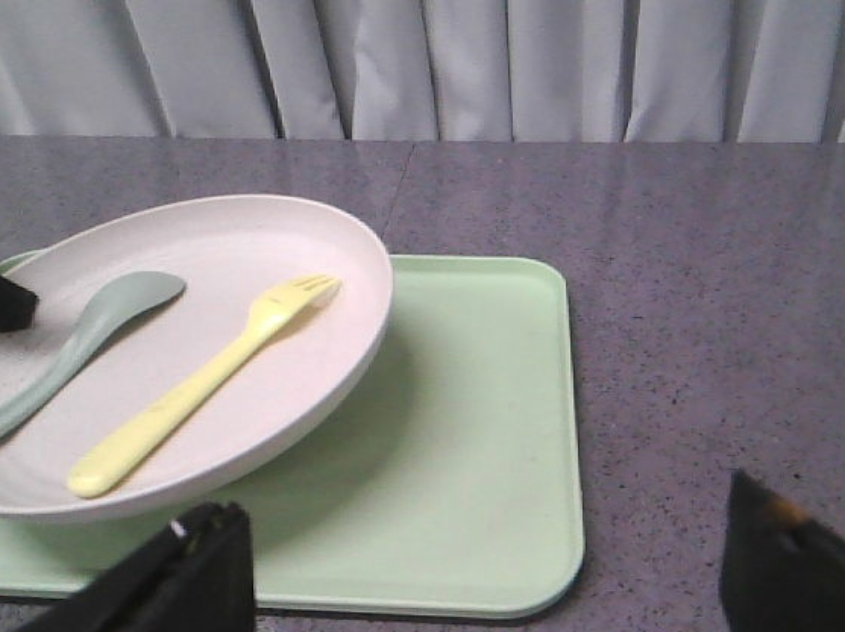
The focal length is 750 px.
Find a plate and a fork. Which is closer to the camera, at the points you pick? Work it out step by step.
Plate: pixel (234, 246), depth ≈ 47.1 cm
Fork: pixel (119, 453), depth ≈ 34.8 cm
Compare the depths: 34.8 < 47.1
Closer: fork
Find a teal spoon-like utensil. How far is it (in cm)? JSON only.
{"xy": [132, 294], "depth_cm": 44.3}
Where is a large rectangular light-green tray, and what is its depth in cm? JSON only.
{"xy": [430, 500], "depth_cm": 34.1}
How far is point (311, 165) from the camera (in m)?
0.66
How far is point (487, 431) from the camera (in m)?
0.38
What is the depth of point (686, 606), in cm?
29.8
